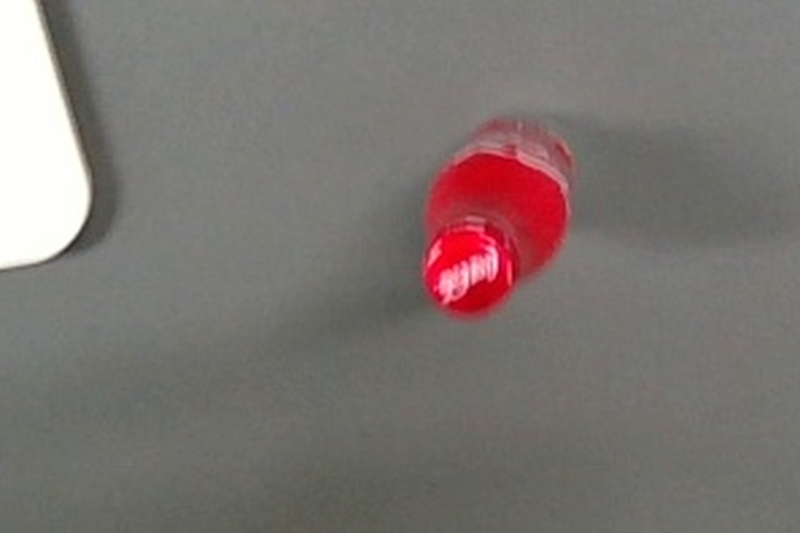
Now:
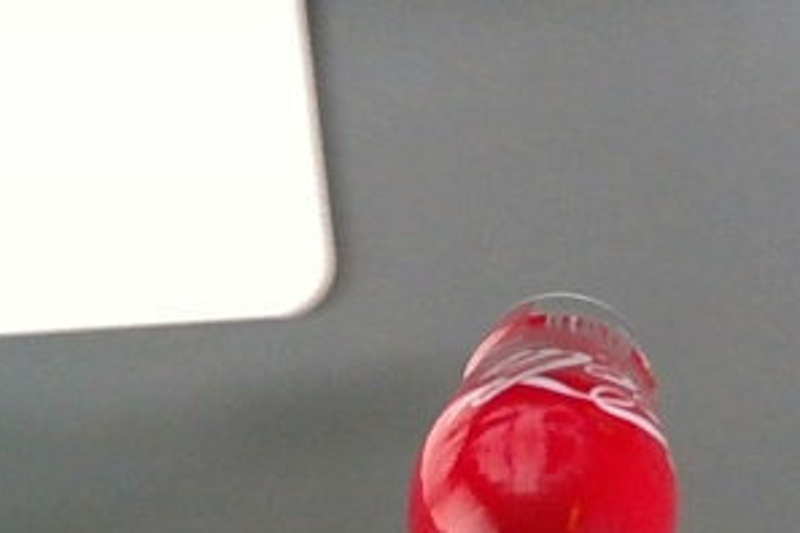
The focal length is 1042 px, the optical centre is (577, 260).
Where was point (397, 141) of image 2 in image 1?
[152, 29]
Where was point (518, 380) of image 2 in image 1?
moved
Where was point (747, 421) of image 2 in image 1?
[622, 329]
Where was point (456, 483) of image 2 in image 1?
moved
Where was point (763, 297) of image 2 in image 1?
[624, 178]
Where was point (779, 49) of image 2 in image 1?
out of view
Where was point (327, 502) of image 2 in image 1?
[140, 471]
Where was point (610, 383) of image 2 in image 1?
moved
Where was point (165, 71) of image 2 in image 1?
out of view
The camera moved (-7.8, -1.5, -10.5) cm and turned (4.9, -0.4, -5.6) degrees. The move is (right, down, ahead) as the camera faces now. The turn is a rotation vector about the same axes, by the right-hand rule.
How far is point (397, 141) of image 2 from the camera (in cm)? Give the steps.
Match in image 1: (152, 29)
Lens distortion: small
With the camera's turn undone = (152, 29) rotated by (-4.9, 0.4, 5.6) degrees = (187, 82)
Disparity in x = 187 − 397 = -210 px
Pixels from centre = 187 − 577 = -390 px
Depth = (focal length × move right − pixels from centre × move ahead) ÷ disparity = (1042 × (-7.8) − (-390) × (-10.5)) ÷ (-210) = (-8127.6 − 4095) ÷ (-210) = -12222.6 ÷ (-210) = 58.2 cm
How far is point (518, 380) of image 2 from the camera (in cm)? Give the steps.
Match in image 1: it moved, so can't triangulate
Depth ≈ 17.7 cm
